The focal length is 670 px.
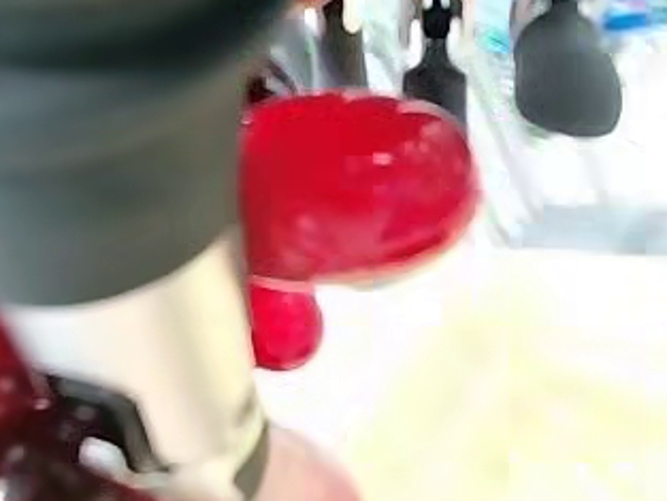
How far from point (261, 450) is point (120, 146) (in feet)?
0.244

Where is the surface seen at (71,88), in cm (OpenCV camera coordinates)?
(-2.5, -1.5, 6.2)

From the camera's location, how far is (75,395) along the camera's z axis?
9.9 centimetres

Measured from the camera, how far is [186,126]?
76 millimetres

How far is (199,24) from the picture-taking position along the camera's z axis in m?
0.066

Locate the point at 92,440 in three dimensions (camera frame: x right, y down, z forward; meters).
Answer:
(-0.037, 0.029, 0.108)

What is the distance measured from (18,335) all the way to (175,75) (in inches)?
1.98

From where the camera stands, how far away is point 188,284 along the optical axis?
9.1cm

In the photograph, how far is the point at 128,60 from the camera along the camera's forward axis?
0.064 metres

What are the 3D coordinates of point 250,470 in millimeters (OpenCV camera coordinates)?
(-15, 39, 124)

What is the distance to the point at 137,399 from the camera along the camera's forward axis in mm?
99

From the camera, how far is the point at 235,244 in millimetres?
96

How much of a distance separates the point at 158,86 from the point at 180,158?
0.014 meters

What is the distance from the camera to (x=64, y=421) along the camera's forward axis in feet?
0.354

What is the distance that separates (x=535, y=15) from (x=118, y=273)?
4.53 inches

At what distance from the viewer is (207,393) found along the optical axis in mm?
103
